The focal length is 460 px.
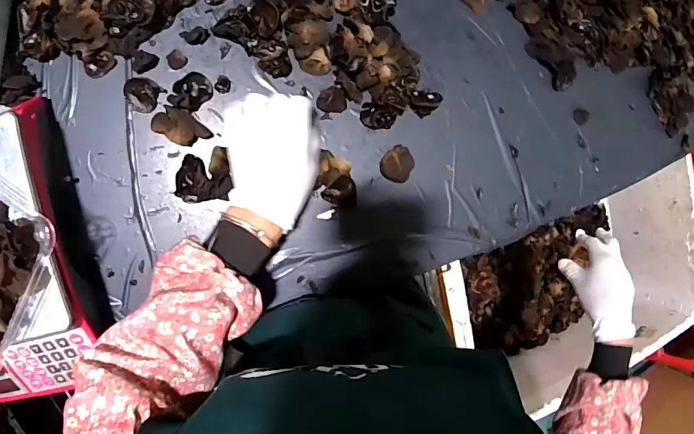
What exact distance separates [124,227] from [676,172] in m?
1.052

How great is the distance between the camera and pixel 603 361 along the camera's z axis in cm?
43.1

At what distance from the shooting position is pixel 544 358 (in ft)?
2.947

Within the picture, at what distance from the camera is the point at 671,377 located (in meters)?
1.343

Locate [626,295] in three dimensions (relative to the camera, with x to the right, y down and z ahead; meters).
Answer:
(0.326, 0.091, 0.455)

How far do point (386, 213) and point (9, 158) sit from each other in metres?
0.398

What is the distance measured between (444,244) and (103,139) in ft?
1.341

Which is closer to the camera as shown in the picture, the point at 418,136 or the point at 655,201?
the point at 418,136

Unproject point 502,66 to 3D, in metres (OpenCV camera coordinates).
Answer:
(0.198, -0.183, 0.529)

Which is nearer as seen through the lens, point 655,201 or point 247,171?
point 247,171

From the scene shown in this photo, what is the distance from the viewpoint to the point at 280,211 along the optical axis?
40.8 centimetres

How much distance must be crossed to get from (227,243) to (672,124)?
2.205 ft

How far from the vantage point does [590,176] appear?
1.847 feet

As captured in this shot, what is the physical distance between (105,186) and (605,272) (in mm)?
573

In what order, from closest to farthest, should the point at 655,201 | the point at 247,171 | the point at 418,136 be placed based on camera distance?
1. the point at 247,171
2. the point at 418,136
3. the point at 655,201

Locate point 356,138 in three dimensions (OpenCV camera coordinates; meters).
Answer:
(0.012, -0.087, 0.505)

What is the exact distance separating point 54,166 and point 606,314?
24.10 inches

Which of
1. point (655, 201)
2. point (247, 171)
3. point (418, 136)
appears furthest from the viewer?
point (655, 201)

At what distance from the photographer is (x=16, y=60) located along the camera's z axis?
415mm

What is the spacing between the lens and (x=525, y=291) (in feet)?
3.080

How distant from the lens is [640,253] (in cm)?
99.0

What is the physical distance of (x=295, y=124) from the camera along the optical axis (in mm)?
420
